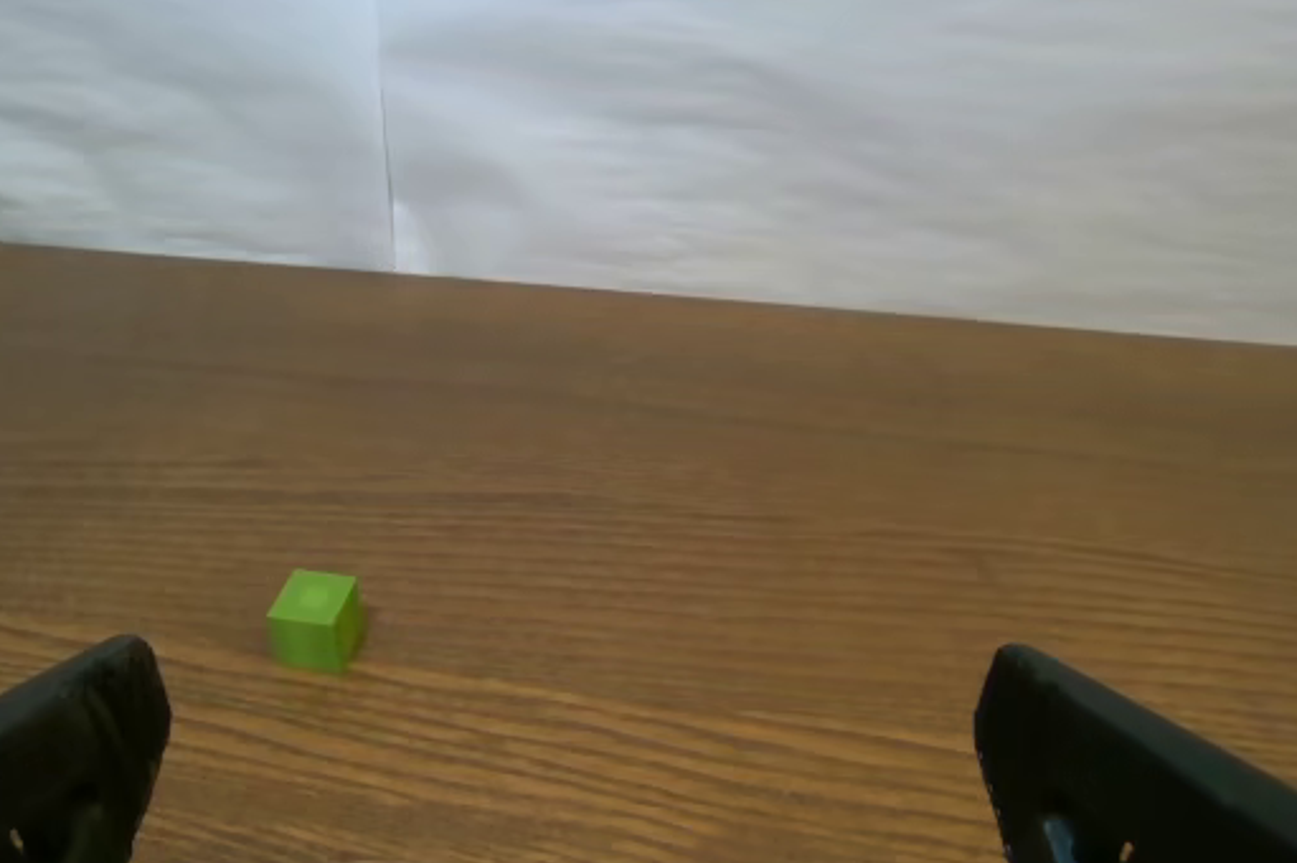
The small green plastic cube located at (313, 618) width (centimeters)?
3.4 cm
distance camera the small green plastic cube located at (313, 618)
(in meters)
0.304 m
